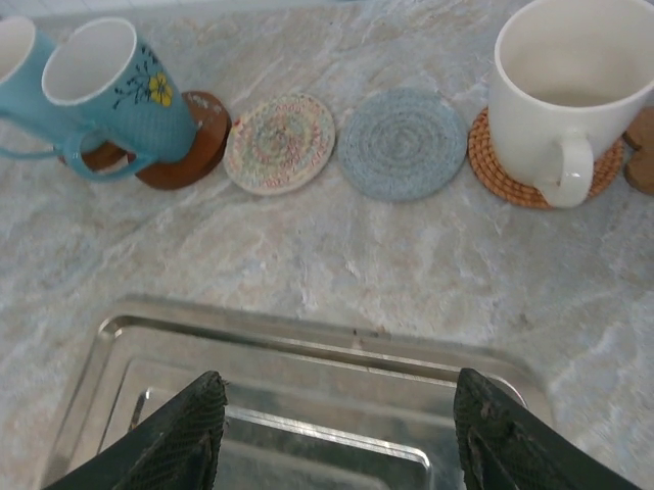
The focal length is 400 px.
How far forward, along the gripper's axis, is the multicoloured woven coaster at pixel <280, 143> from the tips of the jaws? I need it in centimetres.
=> About 29.3 centimetres along the axis.
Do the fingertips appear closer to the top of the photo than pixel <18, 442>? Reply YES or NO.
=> YES.
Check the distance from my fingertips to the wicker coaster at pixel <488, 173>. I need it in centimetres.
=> Something like 25.4 centimetres.
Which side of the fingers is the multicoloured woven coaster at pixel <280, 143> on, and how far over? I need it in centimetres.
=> About 5.1 centimetres left, I think.
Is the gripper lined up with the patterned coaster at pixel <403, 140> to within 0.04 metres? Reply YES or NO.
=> NO
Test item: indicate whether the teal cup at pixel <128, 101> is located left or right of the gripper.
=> Left, as far as I can tell.
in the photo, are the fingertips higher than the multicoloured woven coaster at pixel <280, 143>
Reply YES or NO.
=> NO.
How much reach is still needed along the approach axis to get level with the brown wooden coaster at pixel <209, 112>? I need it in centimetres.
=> Still 33.4 centimetres.
